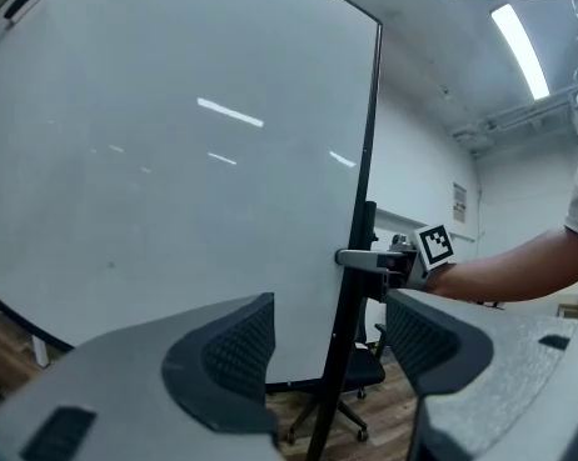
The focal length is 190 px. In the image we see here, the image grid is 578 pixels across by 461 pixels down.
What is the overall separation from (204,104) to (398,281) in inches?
15.61

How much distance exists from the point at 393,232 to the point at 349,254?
1.915m

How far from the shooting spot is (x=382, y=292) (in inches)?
11.40

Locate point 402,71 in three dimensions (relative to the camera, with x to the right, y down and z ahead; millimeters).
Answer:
(1303, -1926, 1531)

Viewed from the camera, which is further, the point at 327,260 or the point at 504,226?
the point at 504,226

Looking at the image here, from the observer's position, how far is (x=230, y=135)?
0.788 feet

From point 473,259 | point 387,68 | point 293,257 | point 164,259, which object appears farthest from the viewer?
point 473,259

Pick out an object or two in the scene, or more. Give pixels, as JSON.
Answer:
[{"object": "board", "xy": [153, 134]}]

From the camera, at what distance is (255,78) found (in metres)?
0.241

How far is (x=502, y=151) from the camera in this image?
1.834m

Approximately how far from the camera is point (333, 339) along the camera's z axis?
0.302 meters

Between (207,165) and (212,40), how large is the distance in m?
0.218

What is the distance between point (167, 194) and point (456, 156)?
3606 mm

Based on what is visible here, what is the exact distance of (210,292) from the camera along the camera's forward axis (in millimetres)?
246

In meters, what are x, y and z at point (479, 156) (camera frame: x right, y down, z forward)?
(3.562, -1.309, 2.271)

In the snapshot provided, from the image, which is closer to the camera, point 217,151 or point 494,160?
point 217,151

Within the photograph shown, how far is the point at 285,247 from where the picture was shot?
10.68 inches

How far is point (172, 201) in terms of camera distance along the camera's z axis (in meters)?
0.225
